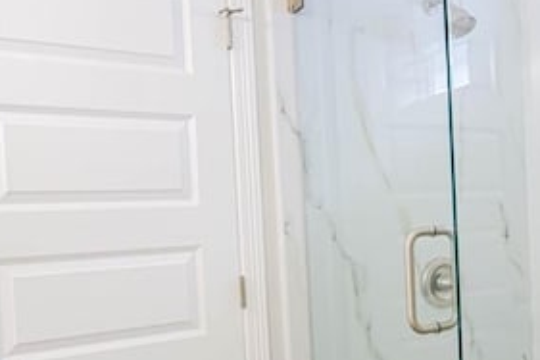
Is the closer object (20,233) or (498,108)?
(20,233)

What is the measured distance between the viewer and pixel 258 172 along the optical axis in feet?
5.91

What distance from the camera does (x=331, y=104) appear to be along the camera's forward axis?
1.84 meters

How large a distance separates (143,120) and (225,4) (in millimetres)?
430

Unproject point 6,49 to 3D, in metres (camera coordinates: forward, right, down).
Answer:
(1.61, -0.62, -0.31)

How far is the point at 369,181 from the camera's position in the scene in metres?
1.72

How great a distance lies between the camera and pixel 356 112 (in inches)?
70.1

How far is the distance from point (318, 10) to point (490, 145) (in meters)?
0.71

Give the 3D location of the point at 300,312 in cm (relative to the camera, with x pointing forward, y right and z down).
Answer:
(181, 10, 42)

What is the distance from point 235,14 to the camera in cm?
182

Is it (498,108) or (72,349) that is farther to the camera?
(498,108)

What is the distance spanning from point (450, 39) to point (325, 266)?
0.80 metres

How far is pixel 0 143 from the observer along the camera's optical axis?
159 cm

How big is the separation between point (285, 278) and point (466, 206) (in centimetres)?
62

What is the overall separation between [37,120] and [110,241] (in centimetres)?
35

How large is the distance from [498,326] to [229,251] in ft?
3.07

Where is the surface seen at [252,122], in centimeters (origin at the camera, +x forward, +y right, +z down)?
(181, -4, -17)

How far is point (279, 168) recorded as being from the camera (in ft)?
6.00

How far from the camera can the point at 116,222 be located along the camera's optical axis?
5.43 feet

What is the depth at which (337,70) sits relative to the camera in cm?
182
